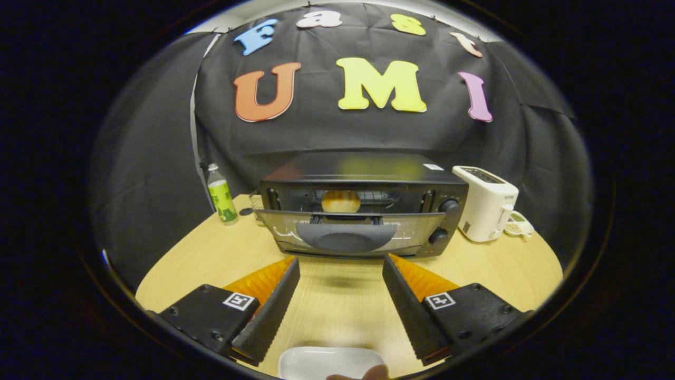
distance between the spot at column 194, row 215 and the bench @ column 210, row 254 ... 50.0 centimeters.
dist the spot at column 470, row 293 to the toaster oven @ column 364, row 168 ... 24.8 centimeters.
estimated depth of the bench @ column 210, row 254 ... 30.3 centimeters.
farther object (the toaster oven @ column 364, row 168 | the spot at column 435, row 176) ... The toaster oven @ column 364, row 168.
